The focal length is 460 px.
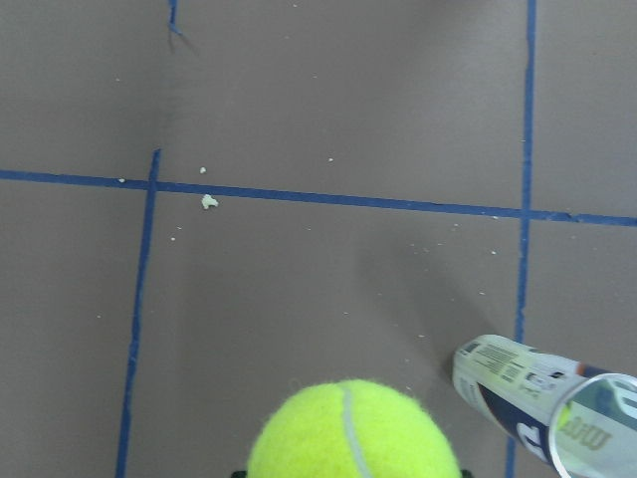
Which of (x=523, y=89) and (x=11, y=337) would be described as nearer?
(x=11, y=337)

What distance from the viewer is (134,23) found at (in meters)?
0.495

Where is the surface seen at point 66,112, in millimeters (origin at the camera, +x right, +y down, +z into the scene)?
(-266, -136, 486)

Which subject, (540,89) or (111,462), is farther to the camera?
(540,89)

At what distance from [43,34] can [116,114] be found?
119 millimetres

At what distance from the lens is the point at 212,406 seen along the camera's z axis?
18.57 inches

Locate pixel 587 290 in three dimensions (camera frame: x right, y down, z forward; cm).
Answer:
(28.7, 5.2, 49.4)

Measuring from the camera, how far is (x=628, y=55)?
513mm

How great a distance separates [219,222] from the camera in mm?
485

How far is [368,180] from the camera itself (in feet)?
1.620

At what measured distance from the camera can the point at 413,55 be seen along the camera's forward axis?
50.4cm

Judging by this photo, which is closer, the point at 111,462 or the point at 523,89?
the point at 111,462

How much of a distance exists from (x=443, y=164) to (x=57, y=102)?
0.415 m

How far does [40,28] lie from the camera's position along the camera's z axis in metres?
0.491

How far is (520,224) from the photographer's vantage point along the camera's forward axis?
0.496 metres

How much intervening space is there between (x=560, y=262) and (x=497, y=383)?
199mm

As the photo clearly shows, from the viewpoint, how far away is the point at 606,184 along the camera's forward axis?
50.3cm

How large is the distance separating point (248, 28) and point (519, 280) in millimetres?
396

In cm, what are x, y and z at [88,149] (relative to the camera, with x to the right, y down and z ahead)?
(-24.2, -9.6, 48.4)

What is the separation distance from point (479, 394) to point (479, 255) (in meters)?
0.154

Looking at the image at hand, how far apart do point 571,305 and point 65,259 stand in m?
0.533
